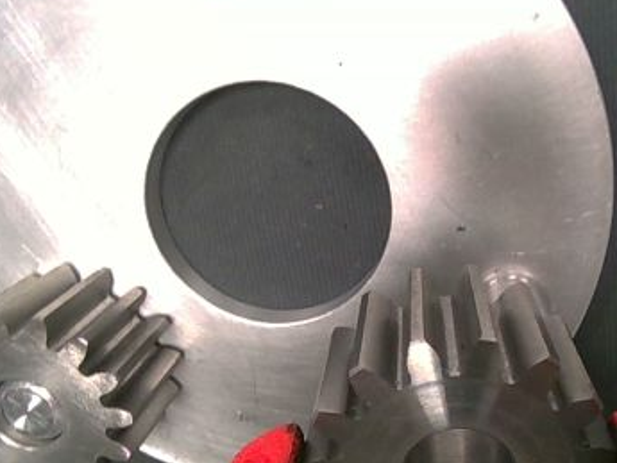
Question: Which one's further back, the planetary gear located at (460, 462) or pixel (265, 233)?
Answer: Pixel (265, 233).

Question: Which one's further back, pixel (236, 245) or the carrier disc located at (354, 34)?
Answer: Pixel (236, 245).

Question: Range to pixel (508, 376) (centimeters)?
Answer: Roughly 8.3 cm.

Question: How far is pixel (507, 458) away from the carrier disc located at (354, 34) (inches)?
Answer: Roughly 3.1 in.

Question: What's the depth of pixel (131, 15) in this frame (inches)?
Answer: Roughly 5.3 in.

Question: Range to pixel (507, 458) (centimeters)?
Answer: Roughly 8.6 cm.

